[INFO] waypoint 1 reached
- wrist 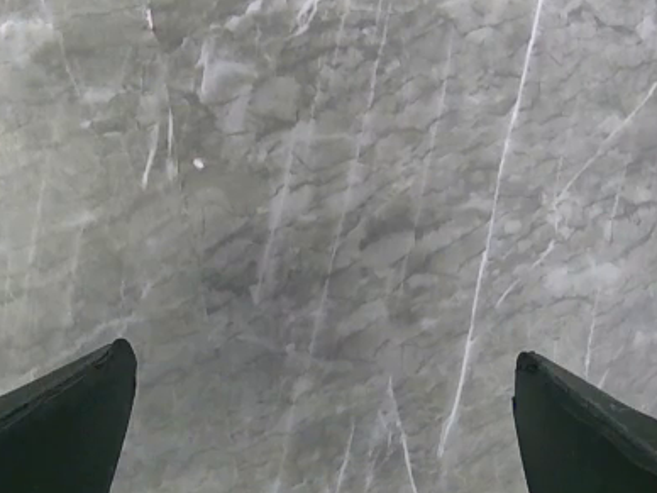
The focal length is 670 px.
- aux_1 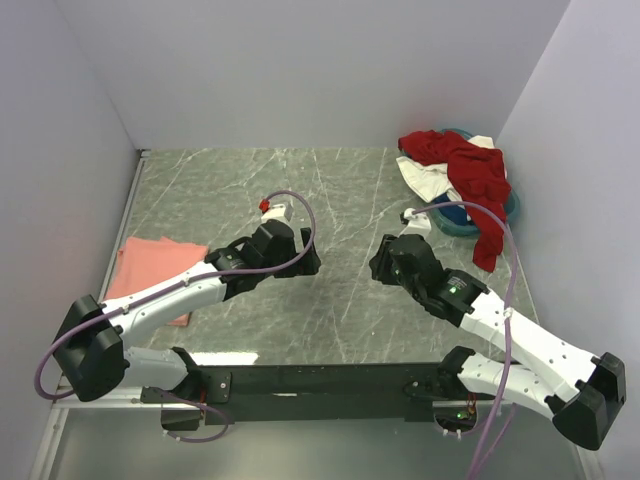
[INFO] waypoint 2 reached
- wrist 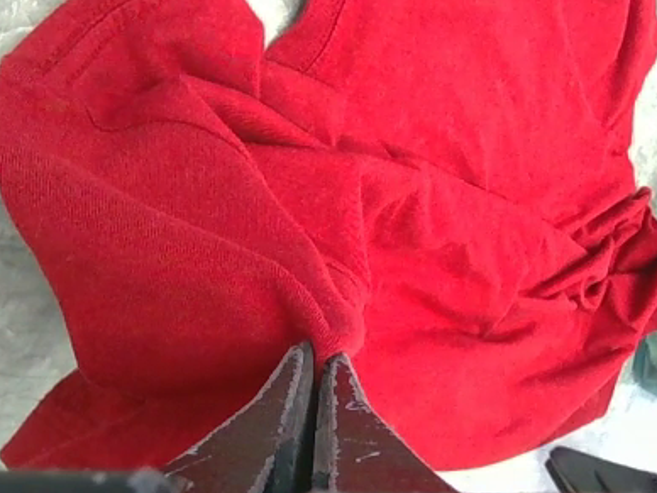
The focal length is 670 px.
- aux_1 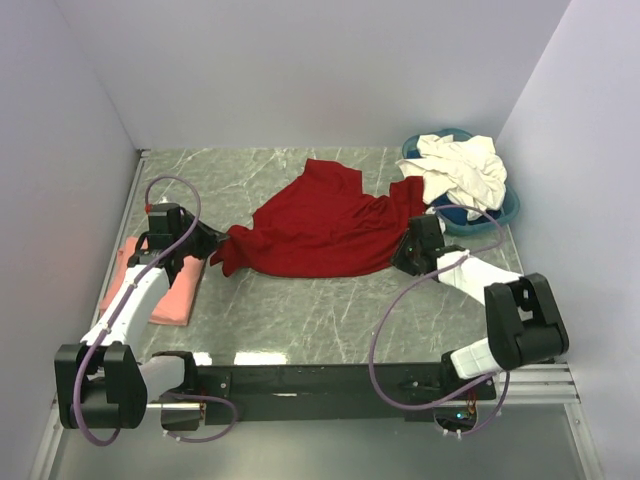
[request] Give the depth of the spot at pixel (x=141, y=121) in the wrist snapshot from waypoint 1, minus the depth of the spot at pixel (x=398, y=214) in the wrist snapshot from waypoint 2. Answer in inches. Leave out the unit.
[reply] -3.4
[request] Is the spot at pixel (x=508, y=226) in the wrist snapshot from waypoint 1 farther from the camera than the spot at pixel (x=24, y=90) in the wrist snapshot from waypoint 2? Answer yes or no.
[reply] Yes
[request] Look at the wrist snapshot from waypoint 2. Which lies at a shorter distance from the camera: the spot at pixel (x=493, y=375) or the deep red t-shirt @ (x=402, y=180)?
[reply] deep red t-shirt @ (x=402, y=180)
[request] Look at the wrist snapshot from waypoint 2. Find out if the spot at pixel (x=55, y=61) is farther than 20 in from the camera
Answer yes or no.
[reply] No
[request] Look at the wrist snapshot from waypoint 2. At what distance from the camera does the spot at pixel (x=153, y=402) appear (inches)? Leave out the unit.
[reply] 7.8
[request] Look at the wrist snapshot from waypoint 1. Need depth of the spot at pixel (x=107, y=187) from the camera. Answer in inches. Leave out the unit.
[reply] 9.9
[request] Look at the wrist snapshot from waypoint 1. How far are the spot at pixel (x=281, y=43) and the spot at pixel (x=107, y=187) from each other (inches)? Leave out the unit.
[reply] 3.5
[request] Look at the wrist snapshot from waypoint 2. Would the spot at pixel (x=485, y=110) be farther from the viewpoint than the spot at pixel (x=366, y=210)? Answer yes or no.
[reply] Yes
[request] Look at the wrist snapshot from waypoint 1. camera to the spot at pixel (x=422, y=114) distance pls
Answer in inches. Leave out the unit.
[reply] 11.7
